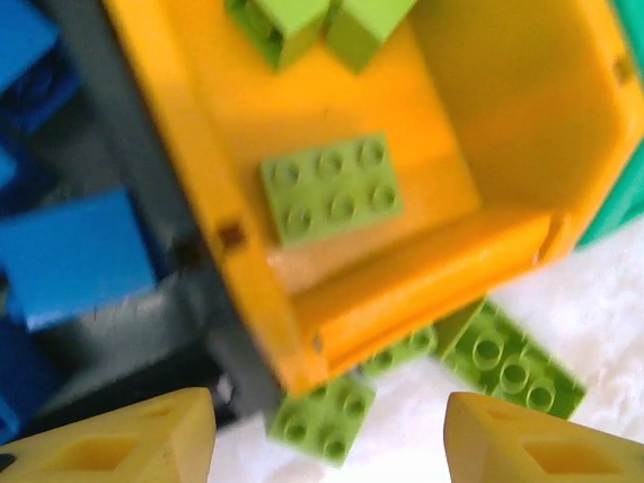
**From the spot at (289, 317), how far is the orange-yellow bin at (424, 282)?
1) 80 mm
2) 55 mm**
2) 55 mm

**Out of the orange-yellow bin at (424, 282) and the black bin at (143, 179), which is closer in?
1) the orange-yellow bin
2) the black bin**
2) the black bin

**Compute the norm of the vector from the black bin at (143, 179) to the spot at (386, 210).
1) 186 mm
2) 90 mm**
2) 90 mm

